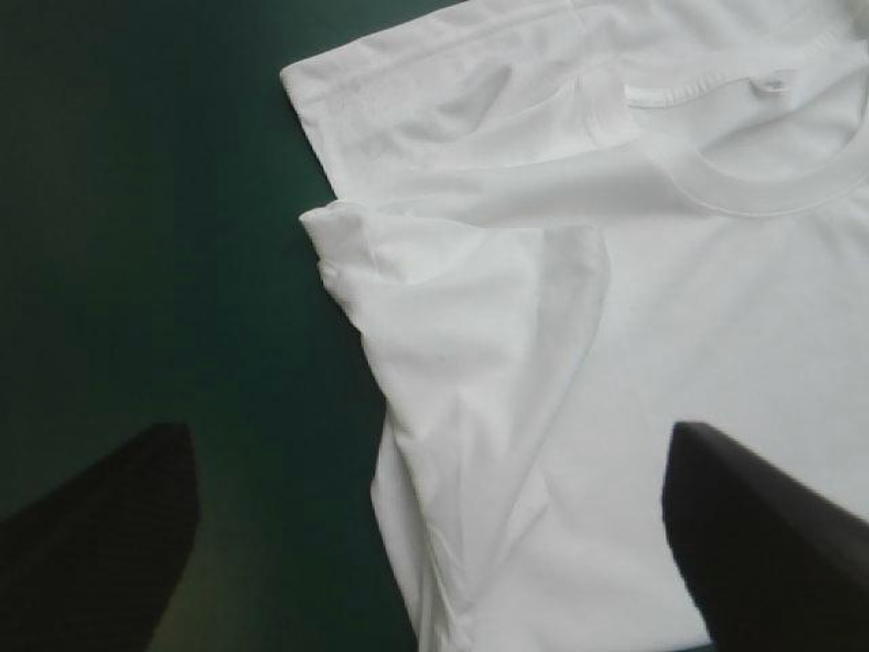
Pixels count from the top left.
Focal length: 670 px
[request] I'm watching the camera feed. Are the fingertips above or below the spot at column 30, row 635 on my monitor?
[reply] Above.
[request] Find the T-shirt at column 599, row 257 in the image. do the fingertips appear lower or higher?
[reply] Lower.
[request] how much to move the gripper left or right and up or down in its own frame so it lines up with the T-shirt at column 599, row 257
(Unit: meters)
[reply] Right by 0.083 m; down by 0.028 m.
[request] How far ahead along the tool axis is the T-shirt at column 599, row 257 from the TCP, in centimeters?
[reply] 21.1 cm.
